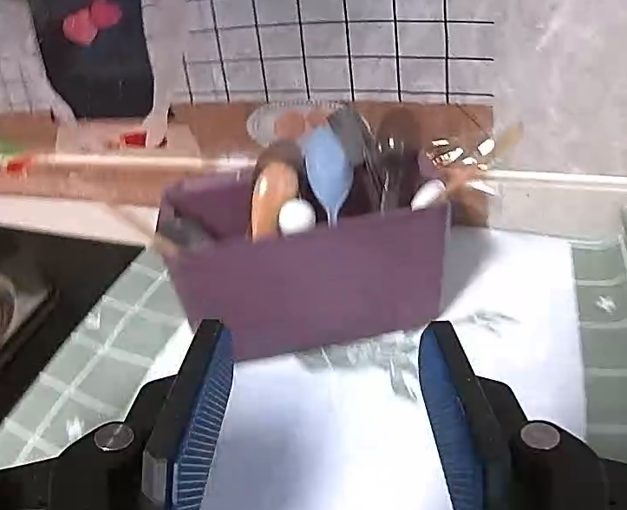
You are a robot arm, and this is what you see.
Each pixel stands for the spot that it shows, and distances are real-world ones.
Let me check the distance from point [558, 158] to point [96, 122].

474 millimetres

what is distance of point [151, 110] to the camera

514 millimetres

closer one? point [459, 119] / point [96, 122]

point [459, 119]

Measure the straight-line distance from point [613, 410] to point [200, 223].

312 millimetres

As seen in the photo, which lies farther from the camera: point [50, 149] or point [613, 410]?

point [50, 149]

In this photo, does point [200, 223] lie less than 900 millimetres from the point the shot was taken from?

yep

